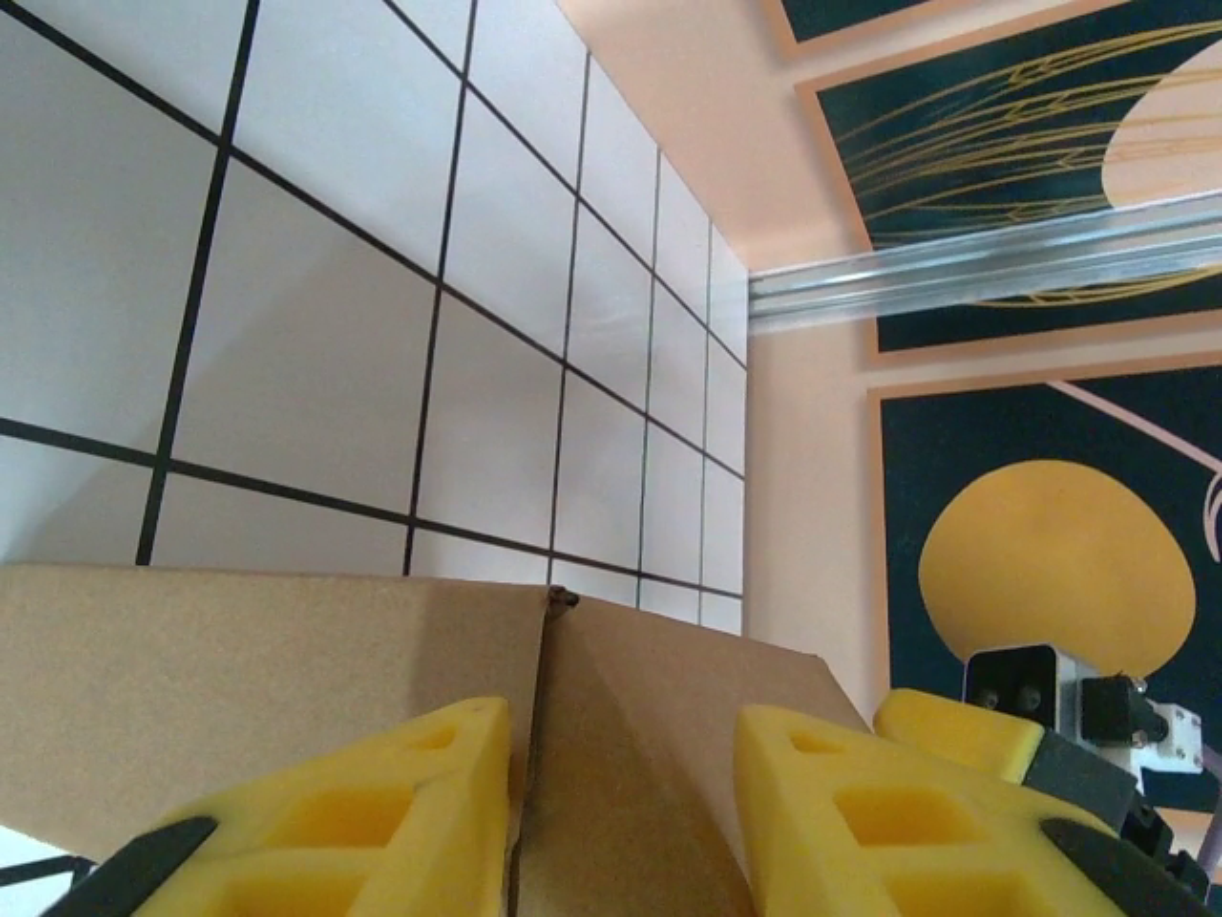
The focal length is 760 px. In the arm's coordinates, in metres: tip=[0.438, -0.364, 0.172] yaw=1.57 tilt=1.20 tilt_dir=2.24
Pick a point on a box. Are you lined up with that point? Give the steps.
Box: pixel (159, 688)
Where the gripper would land if it went straight down: (281, 702)
Error right in the picture ≈ 0.001 m
Error up in the picture ≈ 0.000 m
Picture right, in the arm's axes = (cos(yaw), sin(yaw)) = (cos(1.57), sin(1.57)) = (0.001, 1.000)
Picture up, in the arm's axes = (-sin(yaw), cos(yaw)) = (-1.000, 0.001)
Move = error right × picture right + error up × picture up = 0.001 × (0.001, 1.000) + 0.000 × (-1.000, 0.001) = (0.000, 0.001) m
Target = tip + move = (0.438, -0.364) + (0.000, 0.001) = (0.438, -0.363) m
Distance to move = √(0.000² + 0.001²) = 0.001 m
Lined up (within 0.02 m)? 0.001 < 0.02, so yes
